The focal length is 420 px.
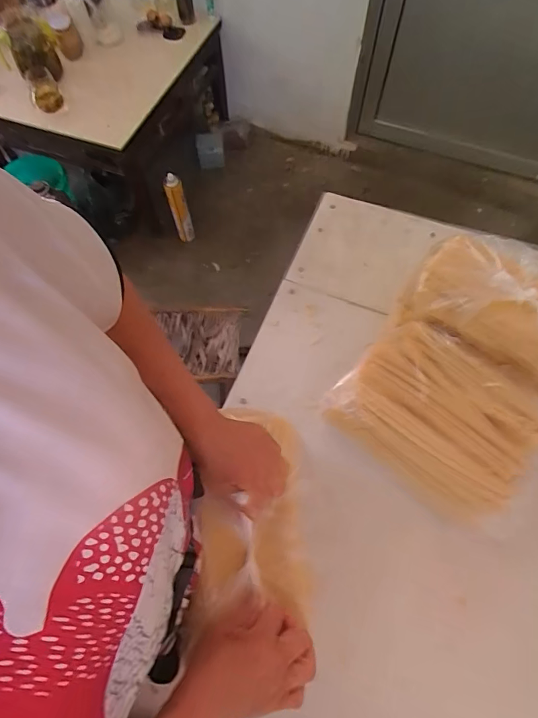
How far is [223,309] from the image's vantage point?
1.298m

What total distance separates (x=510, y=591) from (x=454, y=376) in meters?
0.341

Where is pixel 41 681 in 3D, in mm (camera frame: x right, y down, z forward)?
(-118, 166, 217)

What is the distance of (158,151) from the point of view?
6.080 feet

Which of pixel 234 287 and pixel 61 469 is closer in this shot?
pixel 61 469

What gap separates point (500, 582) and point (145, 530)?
2.031 ft

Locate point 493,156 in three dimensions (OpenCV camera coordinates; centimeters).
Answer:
(100.2, -90.3, 187.7)

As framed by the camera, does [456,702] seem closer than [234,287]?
Yes

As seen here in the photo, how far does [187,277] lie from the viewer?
179.7cm

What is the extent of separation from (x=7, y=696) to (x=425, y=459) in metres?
0.528

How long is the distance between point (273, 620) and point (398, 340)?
1.481ft

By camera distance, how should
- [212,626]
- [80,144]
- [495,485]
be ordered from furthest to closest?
1. [80,144]
2. [495,485]
3. [212,626]

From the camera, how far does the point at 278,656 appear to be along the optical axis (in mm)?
408

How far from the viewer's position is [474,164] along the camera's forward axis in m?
1.931

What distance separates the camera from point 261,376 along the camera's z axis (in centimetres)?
76.5

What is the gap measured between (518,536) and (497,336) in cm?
31.6

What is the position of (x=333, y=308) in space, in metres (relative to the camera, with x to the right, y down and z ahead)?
(0.132, -0.102, 0.858)

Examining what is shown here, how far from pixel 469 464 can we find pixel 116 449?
0.501 meters

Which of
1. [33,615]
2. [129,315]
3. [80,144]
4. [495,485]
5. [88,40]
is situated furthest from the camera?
[88,40]

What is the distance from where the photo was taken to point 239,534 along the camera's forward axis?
47.5 cm

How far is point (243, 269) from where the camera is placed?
1.783 meters

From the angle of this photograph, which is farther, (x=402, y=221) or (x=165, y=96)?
(x=165, y=96)

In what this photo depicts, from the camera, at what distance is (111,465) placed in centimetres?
25.2
